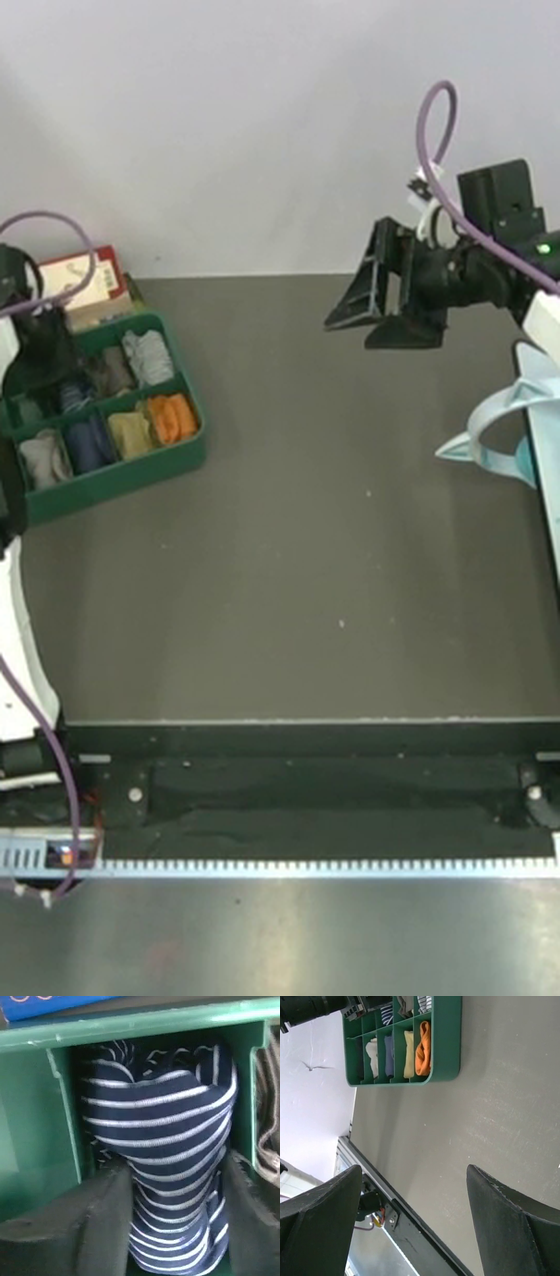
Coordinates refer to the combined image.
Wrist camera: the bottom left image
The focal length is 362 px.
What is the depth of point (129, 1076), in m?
0.115
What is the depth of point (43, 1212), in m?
0.084
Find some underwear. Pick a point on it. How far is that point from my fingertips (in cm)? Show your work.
Where the fingertips would meet: pixel (177, 1157), depth ≈ 14.9 cm
Underwear: pixel (161, 1157), depth ≈ 11.7 cm
Ahead = object depth − fingertip depth = 11.7 − 14.9 = -3.2 cm
Right of the fingertips ≈ -0.5 cm
Down from the fingertips ≈ -0.4 cm
Total distance = √(ahead² + right² + down²) = √((-3.2)² + (-0.5)² + (-0.4)²) = 3.3 cm
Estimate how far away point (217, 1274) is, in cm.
15.4
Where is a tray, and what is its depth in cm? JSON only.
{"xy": [152, 1027], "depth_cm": 8.8}
